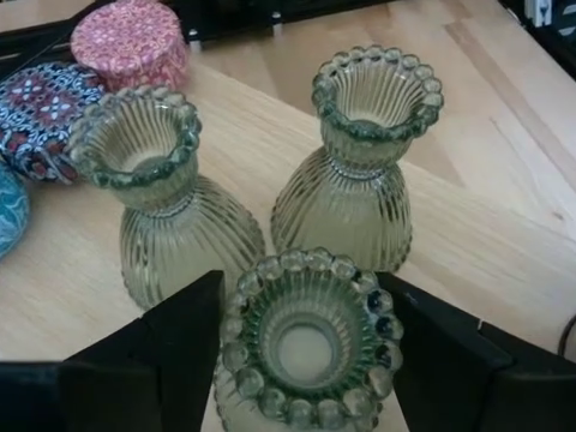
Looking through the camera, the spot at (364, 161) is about 0.13 metres away.
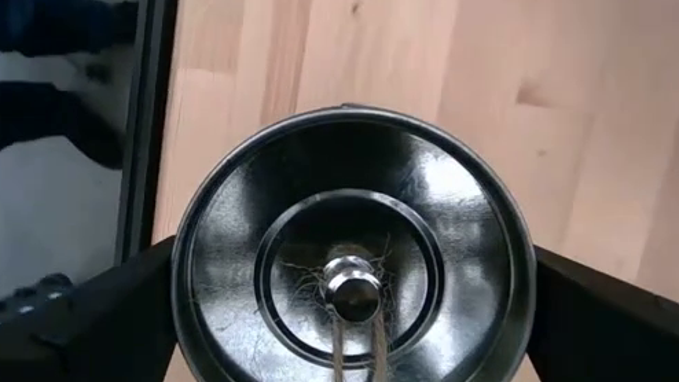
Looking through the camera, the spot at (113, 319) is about 0.07 metres away.
